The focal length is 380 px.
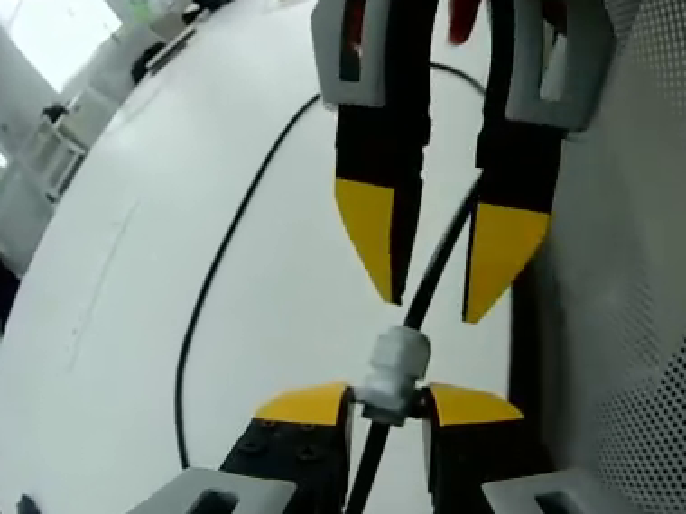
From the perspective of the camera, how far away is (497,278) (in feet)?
0.32

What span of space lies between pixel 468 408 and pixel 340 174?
2.92 inches

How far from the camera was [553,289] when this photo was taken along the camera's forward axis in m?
0.22

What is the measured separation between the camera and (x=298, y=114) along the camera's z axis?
1.477 ft

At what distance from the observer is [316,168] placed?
1.246 ft

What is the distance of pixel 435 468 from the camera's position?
7.6cm

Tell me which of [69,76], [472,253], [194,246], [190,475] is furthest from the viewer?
[69,76]

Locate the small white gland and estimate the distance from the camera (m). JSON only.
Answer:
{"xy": [394, 370], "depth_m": 0.107}

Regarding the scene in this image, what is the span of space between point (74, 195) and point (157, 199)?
0.54 meters

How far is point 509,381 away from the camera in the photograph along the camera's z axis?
20.4cm

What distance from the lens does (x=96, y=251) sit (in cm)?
57.1

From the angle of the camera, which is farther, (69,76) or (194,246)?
(69,76)

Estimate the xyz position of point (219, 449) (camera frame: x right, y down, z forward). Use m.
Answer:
(-0.104, 0.159, 0.273)

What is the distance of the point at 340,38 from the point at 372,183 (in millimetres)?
42

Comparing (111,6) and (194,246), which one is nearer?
(194,246)

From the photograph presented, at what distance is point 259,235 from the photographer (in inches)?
14.64

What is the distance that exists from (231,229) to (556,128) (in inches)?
14.29

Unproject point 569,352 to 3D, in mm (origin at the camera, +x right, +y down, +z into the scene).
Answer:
(132, 61, 193)
